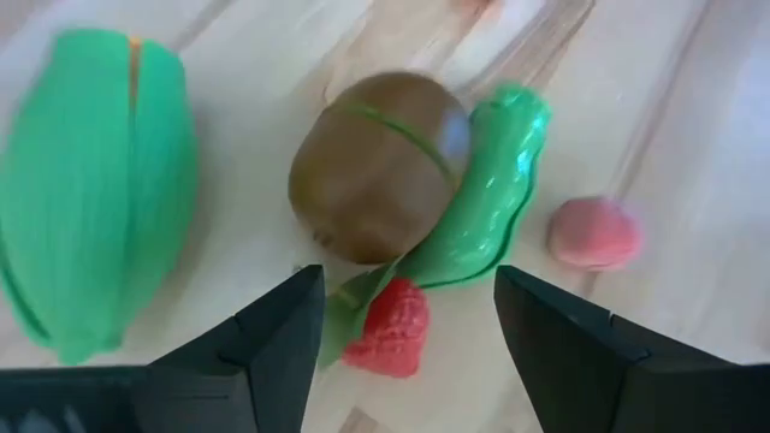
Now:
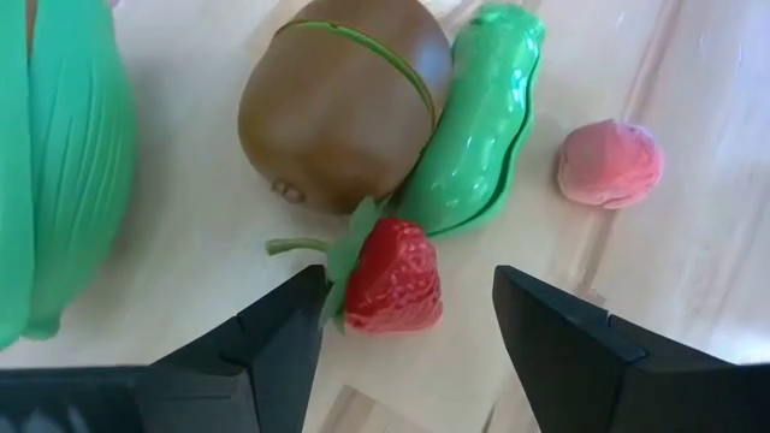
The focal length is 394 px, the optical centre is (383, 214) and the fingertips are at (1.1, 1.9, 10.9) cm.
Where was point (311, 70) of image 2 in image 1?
[352, 148]
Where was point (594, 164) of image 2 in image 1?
[582, 235]
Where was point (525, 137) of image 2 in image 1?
[526, 211]
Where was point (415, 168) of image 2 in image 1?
[432, 227]
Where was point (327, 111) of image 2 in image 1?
[365, 182]
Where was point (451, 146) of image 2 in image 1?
[465, 211]
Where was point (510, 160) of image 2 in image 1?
[512, 229]
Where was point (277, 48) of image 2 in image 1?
[324, 126]
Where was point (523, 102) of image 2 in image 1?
[528, 179]
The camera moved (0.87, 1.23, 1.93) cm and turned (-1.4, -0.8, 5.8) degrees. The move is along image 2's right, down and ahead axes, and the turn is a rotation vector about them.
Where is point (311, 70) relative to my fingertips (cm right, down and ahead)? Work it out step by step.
In image 1: (352, 148)
Lens distortion: small
Without the rotation = (352, 148) rotated by (1.4, 0.8, -5.8) degrees = (350, 141)
Parallax in y = 141 - 70 = 71 px
Pixels from centre = 141 - 214 = -73 px
Depth = (focal length · move down - pixels from centre · move ahead) / parallax = (394 · 1.23 - (-73) · 1.93) / 71 = (484.62 - (-140.89)) / 71 = 625.51 / 71 = 8.8 cm
Right of the camera = (x - centre x) · depth / focal length = (311 - 383) · 8.8 / 394 = -1.6 cm
Down from the camera = (y - centre y) · depth / focal length = (70 - 214) · 8.8 / 394 = -3.2 cm
From the fingertips = (right, down, depth) - fingertips = (-1.6, -3.2, 8.8) - (1.1, 1.9, 10.9) = (-2.7, -5.1, -2.1) cm
Between the fingers? no
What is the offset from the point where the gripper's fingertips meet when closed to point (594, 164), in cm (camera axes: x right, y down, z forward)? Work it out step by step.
In image 1: (582, 235)
Lens distortion: small
Without the rotation = (582, 235) rotated by (1.4, 0.8, -5.8) degrees = (589, 205)
Parallax in y = 205 - 164 = 41 px
Pixels from centre = 205 - 214 = -9 px
Depth = (focal length · move down - pixels from centre · move ahead) / parallax = (394 · 1.23 - (-9) · 1.93) / 41 = (484.62 - (-17.37)) / 41 = 501.99 / 41 = 12.2 cm
Right of the camera = (x - centre x) · depth / focal length = (594 - 383) · 12.2 / 394 = 6.5 cm
Down from the camera = (y - centre y) · depth / focal length = (164 - 214) · 12.2 / 394 = -1.5 cm
From the fingertips = (right, down, depth) - fingertips = (6.5, -1.5, 12.2) - (1.1, 1.9, 10.9) = (5.4, -3.4, 1.3) cm
Between the fingers? no
